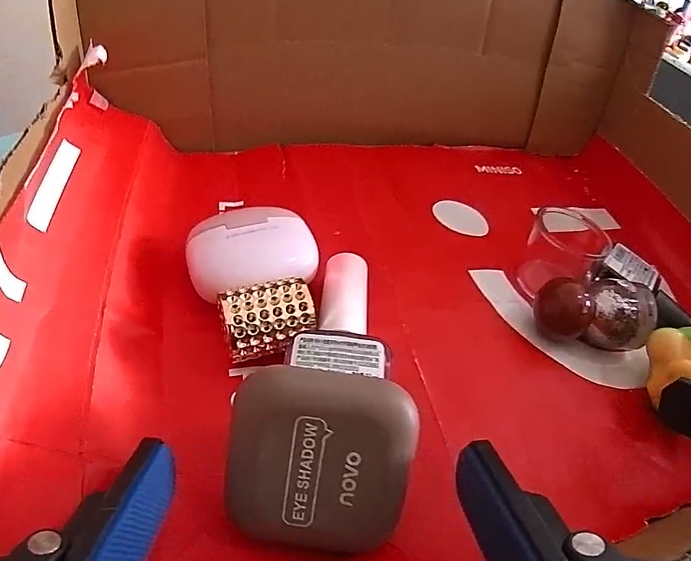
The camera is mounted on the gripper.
For this image, is the camera closer to the red-lined cardboard tray near column 394, row 89 or not, when compared with the grey eye-shadow case near column 319, row 454? Write 1 for yes and 0 for no.
0
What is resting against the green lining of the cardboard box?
The lining is red, not green.
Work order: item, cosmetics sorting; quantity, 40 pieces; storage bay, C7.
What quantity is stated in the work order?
40 pieces
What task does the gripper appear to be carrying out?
The gripper appears to be approaching small items in a cardboard box in order to pick one up.
What is the distance between the box floor near column 27, row 418 and the red-lined cardboard tray near column 394, row 89, measured point to point?
0.252 meters.
At what distance from the camera does pixel column 632, row 226 appear?
0.270 meters.
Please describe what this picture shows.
A gripper with two fingers is positioned over a red-lined cardboard box holding cosmetics and other small objects, including a closed eye-shadow case, a bottle with a white cap and a clear glass container.
